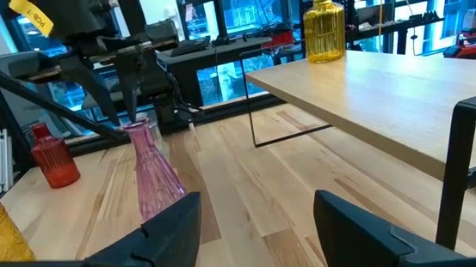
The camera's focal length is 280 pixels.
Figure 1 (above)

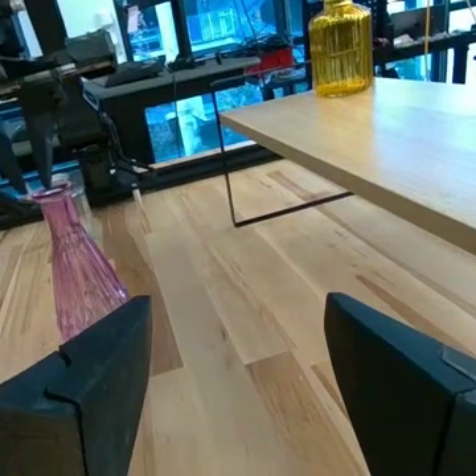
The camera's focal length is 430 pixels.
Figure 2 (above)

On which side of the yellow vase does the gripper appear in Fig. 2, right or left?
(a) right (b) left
b

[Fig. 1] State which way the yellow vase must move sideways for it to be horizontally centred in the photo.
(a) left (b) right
a

